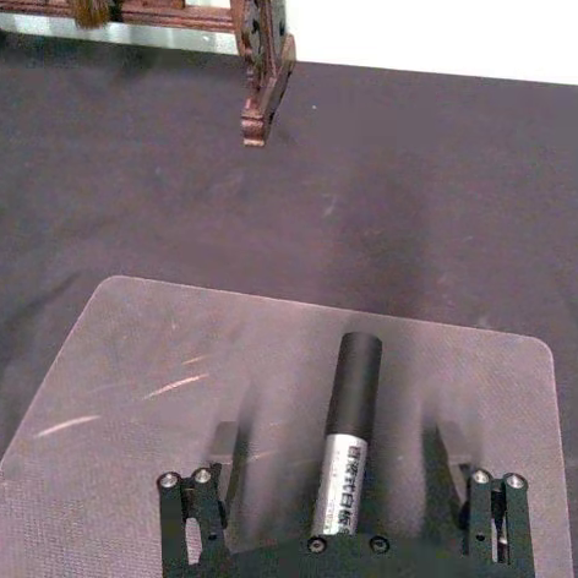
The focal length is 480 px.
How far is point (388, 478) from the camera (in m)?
0.194
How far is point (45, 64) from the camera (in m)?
0.369
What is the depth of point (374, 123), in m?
0.318
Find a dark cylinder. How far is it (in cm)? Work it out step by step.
Position in the image: (352, 405)
Endpoints: (347, 434), (366, 333)
Span in the image = √((366 - 347)² + (434 - 333)²) = 103 px
Real span ≈ 4.4 cm
Depth = focal length · real span / span in the image = 480 · 4.4 / 103 = 20.5 cm
